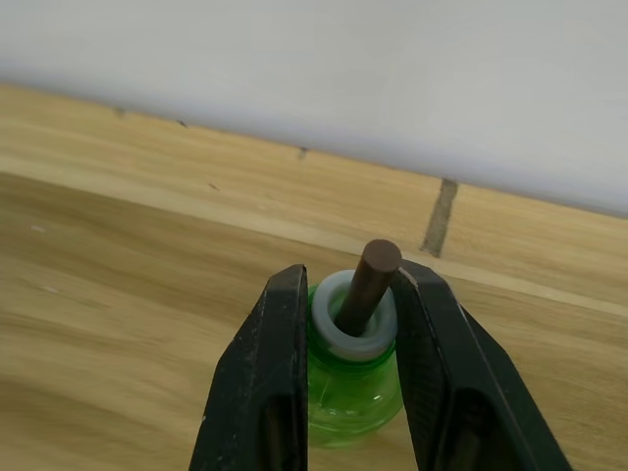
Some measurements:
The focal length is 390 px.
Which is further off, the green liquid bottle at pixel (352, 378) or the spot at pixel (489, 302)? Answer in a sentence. Between the green liquid bottle at pixel (352, 378) and the spot at pixel (489, 302), the greater distance from the camera belongs to the spot at pixel (489, 302).
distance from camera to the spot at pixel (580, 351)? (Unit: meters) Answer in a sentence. The camera is separated from the spot at pixel (580, 351) by 0.149 m.
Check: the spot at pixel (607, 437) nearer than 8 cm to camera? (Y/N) N
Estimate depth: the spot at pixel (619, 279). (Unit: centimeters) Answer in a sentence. The distance between the lens and the spot at pixel (619, 279) is 17.2 cm.
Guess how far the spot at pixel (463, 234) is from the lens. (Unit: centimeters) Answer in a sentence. Relative to the camera, the spot at pixel (463, 234) sits at a depth of 17.8 cm.
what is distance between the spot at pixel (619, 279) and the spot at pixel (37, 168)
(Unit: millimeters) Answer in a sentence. As the crow flies, the spot at pixel (619, 279) to the spot at pixel (37, 168) is 269 mm.
